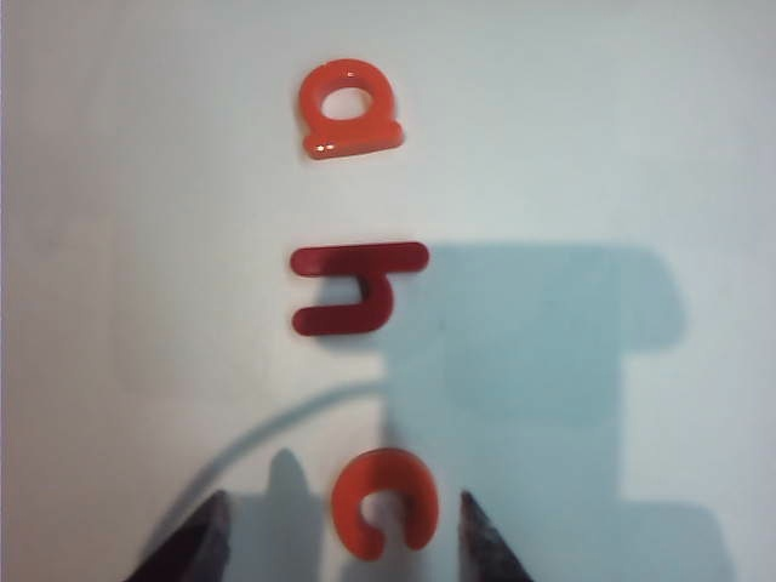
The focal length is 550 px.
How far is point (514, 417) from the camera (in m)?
0.125
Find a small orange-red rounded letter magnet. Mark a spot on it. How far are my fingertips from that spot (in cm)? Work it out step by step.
Where the fingertips would meet: at (343, 503), depth: about 9.6 cm
Small orange-red rounded letter magnet: at (370, 132), depth: about 12.8 cm
Forward = object depth - fingertip depth = 12.8 - 9.6 = 3.2 cm
Right of the fingertips: about 0.3 cm
Down from the fingertips: about -7.3 cm
Straight-line distance = sqrt(forward^2 + right^2 + down^2) = sqrt(3.2^2 + 0.3^2 + (-7.3)^2) = 8.0 cm
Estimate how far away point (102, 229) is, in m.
0.134
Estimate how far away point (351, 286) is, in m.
0.129
